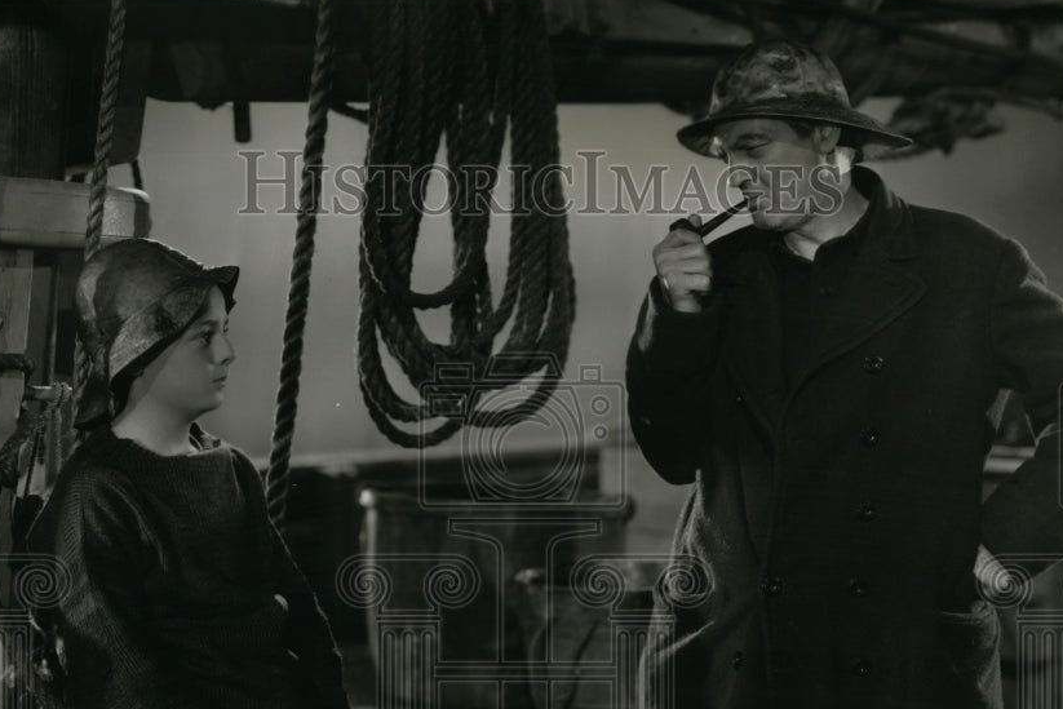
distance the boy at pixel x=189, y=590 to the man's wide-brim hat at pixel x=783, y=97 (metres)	1.12
